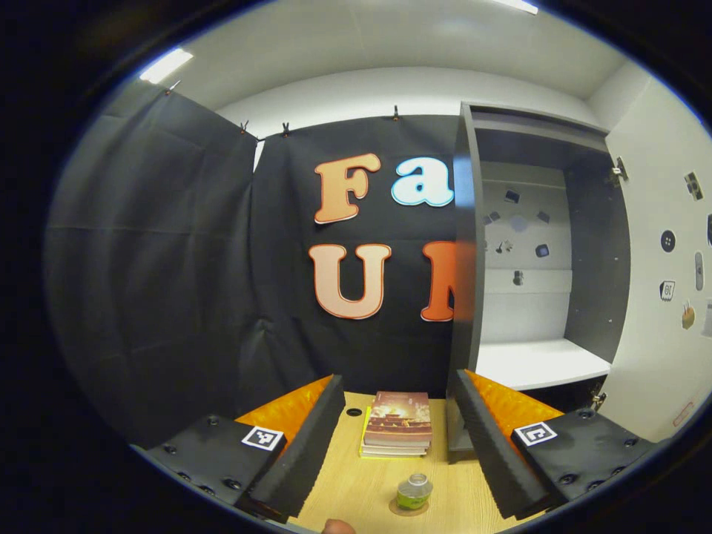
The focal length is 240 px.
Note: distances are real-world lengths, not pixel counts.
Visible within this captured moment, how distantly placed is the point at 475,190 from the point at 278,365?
1.062 m

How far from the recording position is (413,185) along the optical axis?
0.838 metres

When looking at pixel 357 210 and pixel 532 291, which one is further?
pixel 357 210

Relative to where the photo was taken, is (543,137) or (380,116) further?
(380,116)

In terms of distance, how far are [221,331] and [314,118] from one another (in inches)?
48.93

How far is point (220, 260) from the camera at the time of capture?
2.766ft

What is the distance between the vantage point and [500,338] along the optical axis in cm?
57.8

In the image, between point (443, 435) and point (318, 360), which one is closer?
point (443, 435)

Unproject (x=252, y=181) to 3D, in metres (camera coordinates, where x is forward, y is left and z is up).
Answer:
(1.045, 0.536, 0.479)

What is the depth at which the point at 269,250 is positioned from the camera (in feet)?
3.359

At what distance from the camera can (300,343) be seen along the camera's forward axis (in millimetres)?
1002

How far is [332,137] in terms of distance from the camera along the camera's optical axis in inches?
38.56

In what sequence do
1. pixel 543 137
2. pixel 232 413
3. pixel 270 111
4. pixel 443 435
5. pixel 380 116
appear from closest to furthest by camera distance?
1. pixel 543 137
2. pixel 443 435
3. pixel 232 413
4. pixel 380 116
5. pixel 270 111

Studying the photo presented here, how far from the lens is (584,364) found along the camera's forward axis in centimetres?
30.0

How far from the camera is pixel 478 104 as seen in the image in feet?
1.115

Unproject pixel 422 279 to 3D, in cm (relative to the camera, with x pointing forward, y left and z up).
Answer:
(81.4, -23.4, -5.3)

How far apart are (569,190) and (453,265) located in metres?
0.514

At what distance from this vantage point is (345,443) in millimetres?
518

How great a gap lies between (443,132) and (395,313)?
0.875 metres

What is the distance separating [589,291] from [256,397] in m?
1.317

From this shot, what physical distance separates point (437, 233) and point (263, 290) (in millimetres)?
777

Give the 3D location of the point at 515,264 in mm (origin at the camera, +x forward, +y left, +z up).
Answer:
(575, -461, 10)

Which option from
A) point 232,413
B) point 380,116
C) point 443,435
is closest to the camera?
point 443,435
